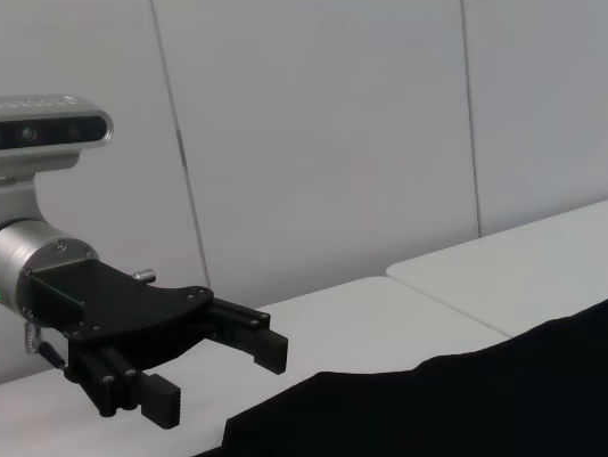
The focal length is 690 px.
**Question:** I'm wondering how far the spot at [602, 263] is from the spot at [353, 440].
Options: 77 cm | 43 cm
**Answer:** 43 cm

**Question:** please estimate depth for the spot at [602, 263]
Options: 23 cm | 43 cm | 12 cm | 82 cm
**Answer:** 82 cm

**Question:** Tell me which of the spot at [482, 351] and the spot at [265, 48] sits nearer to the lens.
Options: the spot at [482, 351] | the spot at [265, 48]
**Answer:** the spot at [482, 351]

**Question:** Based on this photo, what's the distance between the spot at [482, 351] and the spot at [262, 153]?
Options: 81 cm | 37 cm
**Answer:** 37 cm

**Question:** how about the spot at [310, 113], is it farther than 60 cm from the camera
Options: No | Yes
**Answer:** Yes

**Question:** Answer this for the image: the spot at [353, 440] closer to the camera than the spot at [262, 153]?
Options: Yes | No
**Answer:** Yes

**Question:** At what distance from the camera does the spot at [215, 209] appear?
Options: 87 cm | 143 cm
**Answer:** 87 cm

